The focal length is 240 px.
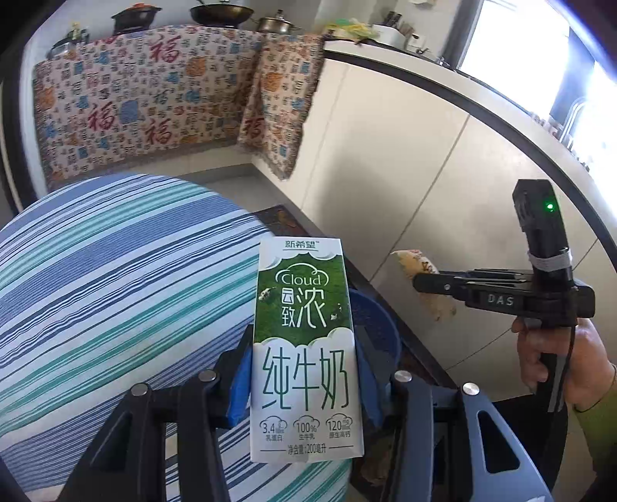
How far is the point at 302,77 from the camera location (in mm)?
650

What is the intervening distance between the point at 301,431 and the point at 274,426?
11 millimetres

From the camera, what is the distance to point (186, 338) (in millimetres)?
196

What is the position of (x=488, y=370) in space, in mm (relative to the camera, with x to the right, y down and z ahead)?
(541, 306, 486)

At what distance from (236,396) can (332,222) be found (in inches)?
32.16

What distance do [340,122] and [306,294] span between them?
2.381 ft

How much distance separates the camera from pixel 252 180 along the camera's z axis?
124.1 cm

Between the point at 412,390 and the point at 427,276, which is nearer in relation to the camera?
the point at 412,390

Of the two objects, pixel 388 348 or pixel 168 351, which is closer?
pixel 168 351

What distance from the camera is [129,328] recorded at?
0.591 ft

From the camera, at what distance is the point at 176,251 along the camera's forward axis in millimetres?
259

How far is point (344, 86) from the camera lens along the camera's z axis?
0.580 metres

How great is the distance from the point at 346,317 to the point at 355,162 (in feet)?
2.217

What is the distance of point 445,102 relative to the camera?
383 millimetres

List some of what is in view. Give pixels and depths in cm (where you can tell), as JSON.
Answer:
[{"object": "pale snack wrapper", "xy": [418, 258]}, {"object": "striped tablecloth", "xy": [115, 270], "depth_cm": 21.3}, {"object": "blue basket", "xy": [380, 328], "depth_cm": 54.3}]

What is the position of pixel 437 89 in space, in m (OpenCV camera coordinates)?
(0.319, -0.421, 0.381)

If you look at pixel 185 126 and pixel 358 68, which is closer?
pixel 358 68

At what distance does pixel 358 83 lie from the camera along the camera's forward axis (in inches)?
21.24
